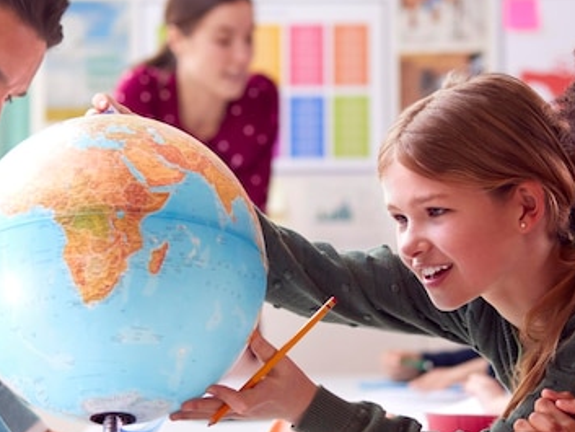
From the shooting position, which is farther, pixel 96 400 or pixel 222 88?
pixel 222 88

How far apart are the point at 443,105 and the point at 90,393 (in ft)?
1.73

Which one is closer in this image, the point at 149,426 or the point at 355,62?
the point at 149,426

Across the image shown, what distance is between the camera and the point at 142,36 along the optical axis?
4564mm

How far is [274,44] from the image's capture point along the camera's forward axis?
458 centimetres

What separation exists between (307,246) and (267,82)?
2.41 meters

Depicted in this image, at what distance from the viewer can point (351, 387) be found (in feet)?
10.4

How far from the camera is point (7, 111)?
4634mm

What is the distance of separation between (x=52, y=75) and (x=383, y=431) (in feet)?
11.3

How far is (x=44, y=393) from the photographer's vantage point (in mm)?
1263

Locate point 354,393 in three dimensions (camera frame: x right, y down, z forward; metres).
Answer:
(0.16, 0.42, 2.95)

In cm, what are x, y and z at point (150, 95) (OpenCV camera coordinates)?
(-39, -34, 358)

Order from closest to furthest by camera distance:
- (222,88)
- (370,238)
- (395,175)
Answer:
(395,175) < (222,88) < (370,238)

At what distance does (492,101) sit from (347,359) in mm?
2893

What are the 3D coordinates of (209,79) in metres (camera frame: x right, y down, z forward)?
(-0.22, -0.39, 3.61)

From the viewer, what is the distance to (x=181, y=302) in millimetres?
1214

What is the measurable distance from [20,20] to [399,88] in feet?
9.26

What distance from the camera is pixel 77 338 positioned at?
1201 millimetres

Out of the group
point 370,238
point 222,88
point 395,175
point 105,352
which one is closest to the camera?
point 105,352

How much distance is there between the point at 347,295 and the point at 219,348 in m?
0.39

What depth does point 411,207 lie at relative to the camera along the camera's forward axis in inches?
56.3

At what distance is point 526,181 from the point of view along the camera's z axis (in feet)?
4.71

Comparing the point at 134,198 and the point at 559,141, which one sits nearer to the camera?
the point at 134,198
